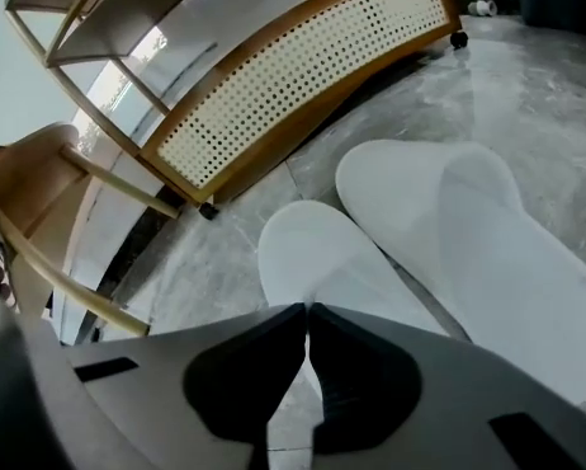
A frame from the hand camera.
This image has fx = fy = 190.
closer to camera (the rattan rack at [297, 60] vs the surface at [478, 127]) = surface at [478, 127]
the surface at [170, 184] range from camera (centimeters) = 31.6
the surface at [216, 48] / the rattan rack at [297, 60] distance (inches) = 14.4
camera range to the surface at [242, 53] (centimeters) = 19.7
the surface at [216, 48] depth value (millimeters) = 368
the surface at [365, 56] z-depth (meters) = 0.213
